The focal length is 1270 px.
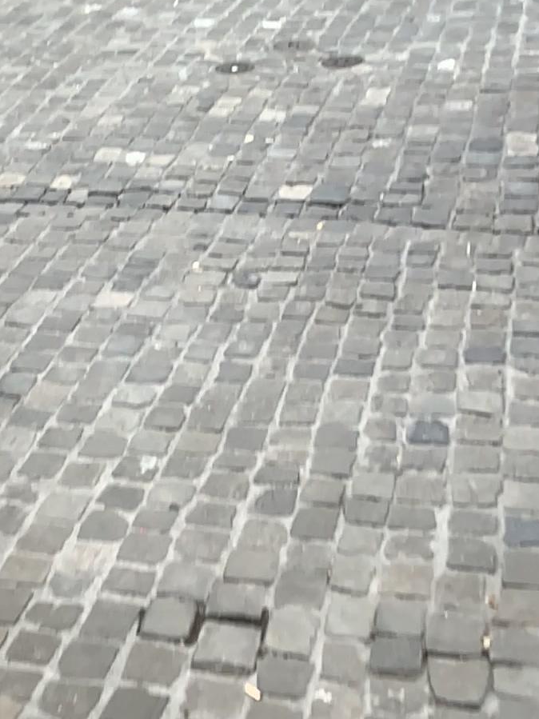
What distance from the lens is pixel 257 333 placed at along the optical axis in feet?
10.5

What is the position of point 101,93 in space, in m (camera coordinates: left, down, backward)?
(0.65, -1.03, -4.81)

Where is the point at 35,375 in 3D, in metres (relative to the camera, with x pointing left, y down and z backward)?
(0.57, 0.04, -3.06)

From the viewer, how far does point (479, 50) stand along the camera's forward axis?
492 cm

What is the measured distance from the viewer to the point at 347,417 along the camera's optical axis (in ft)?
9.31

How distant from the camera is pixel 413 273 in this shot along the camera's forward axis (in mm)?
3465

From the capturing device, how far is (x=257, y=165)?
13.7ft

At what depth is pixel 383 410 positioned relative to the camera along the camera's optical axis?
9.36 feet

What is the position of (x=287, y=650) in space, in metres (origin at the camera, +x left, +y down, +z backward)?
(-0.03, 0.50, -2.21)

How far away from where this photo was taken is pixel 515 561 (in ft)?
7.84

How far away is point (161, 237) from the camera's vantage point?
3.74 m

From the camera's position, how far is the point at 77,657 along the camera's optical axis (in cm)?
221
